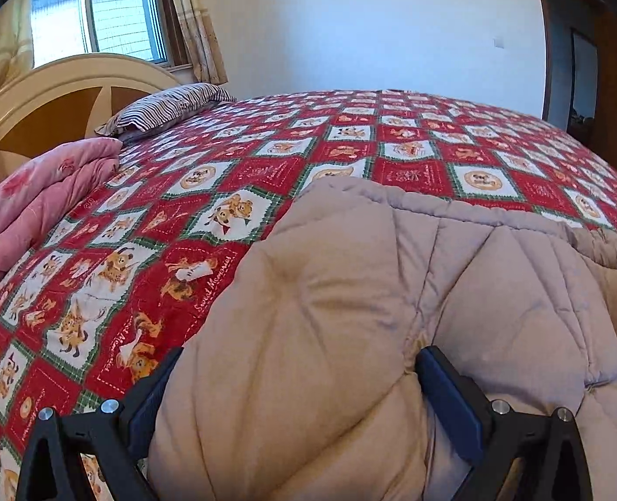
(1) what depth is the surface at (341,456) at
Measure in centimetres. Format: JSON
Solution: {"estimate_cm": 6.3}
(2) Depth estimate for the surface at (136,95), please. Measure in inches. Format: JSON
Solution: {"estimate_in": 37.6}
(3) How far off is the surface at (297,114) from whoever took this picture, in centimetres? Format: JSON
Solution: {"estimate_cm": 61.0}
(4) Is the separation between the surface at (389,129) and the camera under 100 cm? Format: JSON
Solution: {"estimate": true}
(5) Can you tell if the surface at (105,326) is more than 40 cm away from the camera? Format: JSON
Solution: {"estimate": false}
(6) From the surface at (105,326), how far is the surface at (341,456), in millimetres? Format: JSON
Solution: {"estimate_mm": 197}
